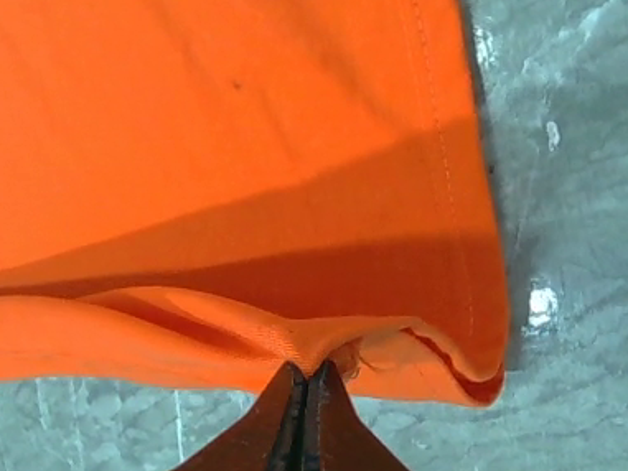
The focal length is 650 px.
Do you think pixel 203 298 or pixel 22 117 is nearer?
pixel 203 298

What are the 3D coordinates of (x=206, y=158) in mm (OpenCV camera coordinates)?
(-42, -30, 262)

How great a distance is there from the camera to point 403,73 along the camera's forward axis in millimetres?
212

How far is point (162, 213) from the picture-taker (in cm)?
28.2

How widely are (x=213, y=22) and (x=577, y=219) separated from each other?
0.478 ft

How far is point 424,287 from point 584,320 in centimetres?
5.4

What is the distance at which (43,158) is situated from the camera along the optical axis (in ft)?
1.022

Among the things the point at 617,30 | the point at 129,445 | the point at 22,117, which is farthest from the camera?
the point at 129,445

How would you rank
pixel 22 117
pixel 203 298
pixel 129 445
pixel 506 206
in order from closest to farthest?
pixel 506 206 → pixel 203 298 → pixel 22 117 → pixel 129 445

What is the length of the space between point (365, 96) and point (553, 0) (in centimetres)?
6.4

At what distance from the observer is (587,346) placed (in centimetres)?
20.4

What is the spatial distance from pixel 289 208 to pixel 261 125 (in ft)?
0.105

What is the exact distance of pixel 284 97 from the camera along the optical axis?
0.775 ft

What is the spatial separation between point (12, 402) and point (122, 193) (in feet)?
0.593

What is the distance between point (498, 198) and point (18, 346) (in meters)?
0.269

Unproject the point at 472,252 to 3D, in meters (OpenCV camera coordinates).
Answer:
(0.053, 0.006, 0.215)

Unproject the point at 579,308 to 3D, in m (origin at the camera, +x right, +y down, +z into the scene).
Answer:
(0.085, 0.023, 0.203)

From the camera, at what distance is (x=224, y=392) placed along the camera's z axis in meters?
0.292

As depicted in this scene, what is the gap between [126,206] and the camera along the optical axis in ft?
0.959

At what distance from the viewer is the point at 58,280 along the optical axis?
0.332 meters

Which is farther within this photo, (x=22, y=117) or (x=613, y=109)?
(x=22, y=117)

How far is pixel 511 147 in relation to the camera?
7.94 inches

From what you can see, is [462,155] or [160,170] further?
[160,170]
